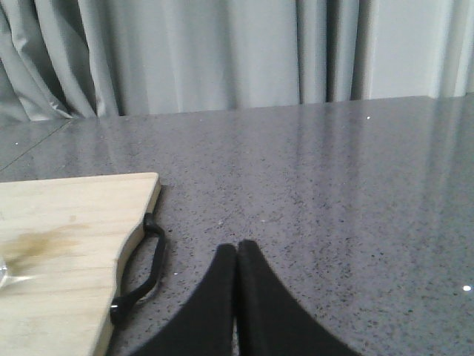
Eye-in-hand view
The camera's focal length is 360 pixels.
| range to the black handle at <122, 304> (millimetres) | 220 |
| hand lateral shift for the black handle at <122, 304> (millimetres; use signs: + is right) | -70 |
| Cam view up-or-down from the tool axis for the black handle at <122, 304> | down |
